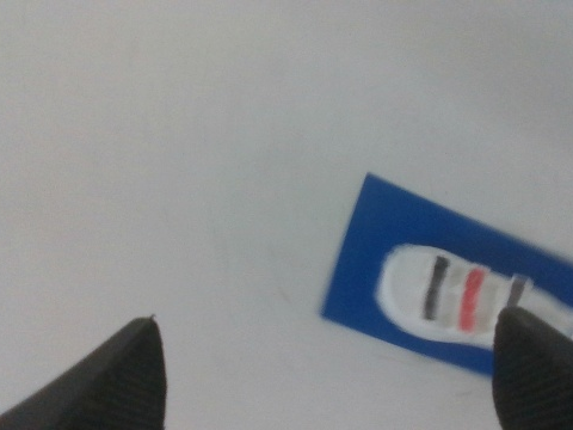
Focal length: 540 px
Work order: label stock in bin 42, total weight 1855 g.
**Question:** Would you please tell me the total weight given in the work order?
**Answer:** The total weight given is 1855 g.

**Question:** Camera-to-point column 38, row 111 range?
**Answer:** Around 33.9 cm.

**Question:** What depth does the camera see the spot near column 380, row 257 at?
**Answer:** It's 34.6 cm away.

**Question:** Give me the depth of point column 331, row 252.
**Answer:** 34.5 cm, roughly.

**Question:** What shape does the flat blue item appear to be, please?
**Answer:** It appears rectangular.

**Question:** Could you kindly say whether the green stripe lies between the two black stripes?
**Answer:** The stripe between them is red, not green.

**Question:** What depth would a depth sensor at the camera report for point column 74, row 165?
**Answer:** It's about 33.5 cm away.

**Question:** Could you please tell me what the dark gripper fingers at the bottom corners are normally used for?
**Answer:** They are normally used for grasping and holding objects.

